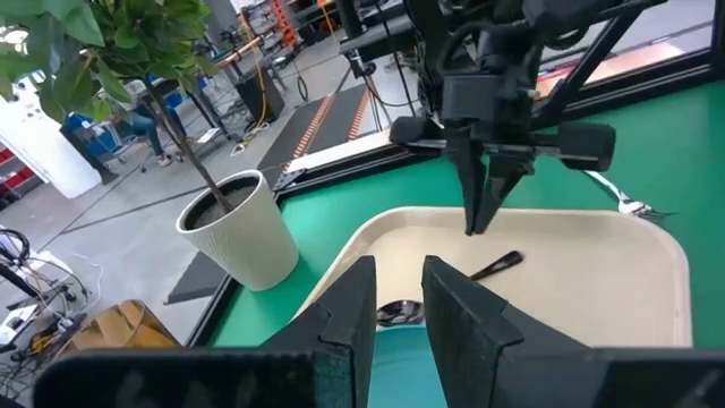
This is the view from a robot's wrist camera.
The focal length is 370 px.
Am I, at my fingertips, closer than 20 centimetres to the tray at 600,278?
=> No.
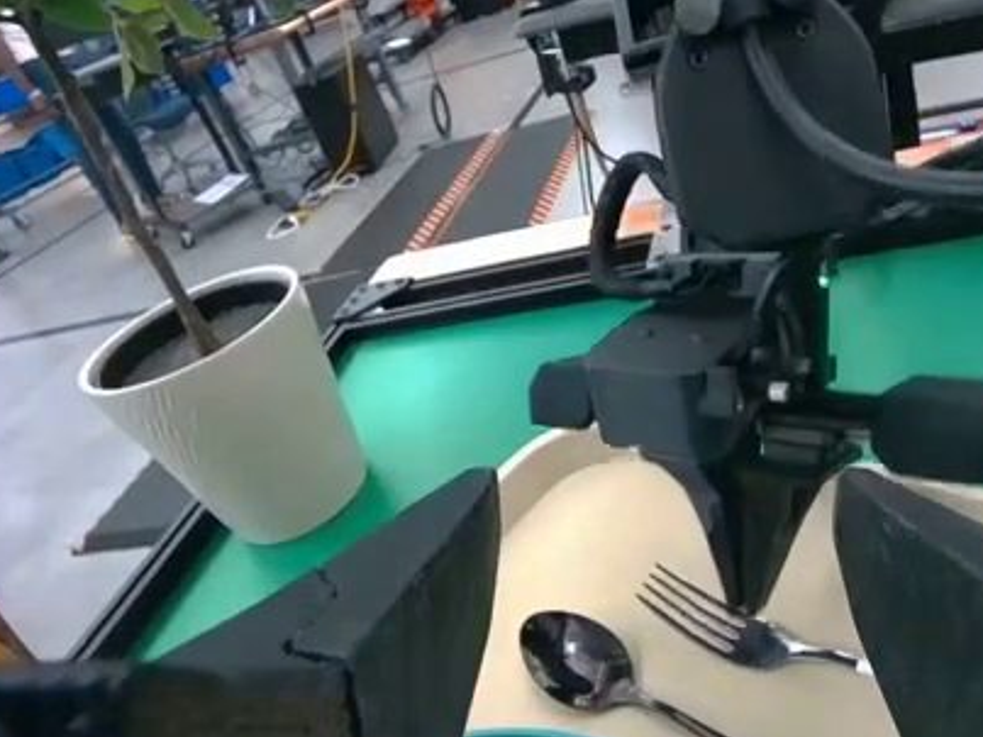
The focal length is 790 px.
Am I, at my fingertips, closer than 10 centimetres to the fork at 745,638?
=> No.
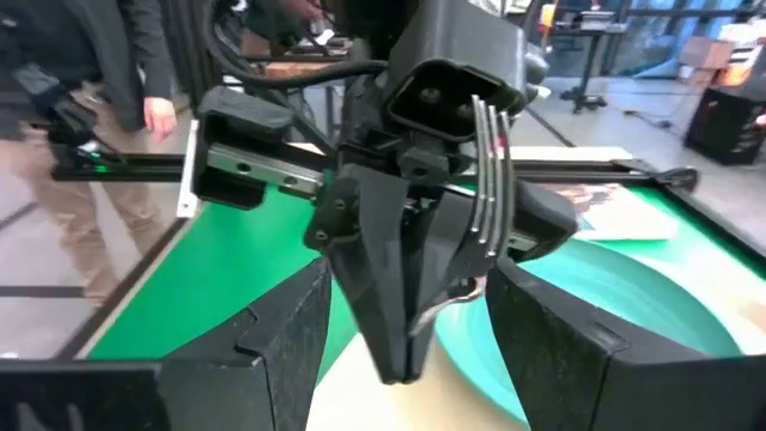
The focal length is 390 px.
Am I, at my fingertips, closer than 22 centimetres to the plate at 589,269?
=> No.
